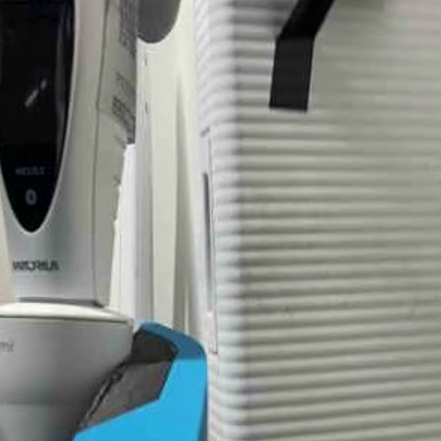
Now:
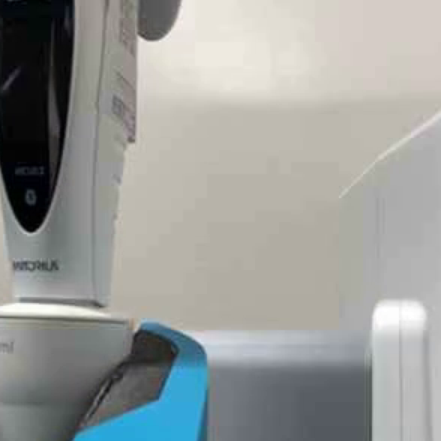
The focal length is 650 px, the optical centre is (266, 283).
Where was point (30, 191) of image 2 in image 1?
on the gripper
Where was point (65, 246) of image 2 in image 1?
moved
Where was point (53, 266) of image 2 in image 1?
moved
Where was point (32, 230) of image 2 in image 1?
on the gripper
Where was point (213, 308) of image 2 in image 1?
hidden
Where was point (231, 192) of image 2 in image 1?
hidden
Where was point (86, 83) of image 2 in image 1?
moved
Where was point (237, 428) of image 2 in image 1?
hidden
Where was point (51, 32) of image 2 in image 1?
moved
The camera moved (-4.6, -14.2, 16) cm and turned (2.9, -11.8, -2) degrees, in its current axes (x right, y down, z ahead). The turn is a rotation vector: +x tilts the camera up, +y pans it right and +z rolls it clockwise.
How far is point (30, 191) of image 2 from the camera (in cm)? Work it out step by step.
Same point in image 1: it moves with the camera, so can't triangulate
Estimated depth: about 12.0 cm
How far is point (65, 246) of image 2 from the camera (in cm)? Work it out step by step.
Same point in image 1: it moved, so can't triangulate
Estimated depth: about 12.1 cm
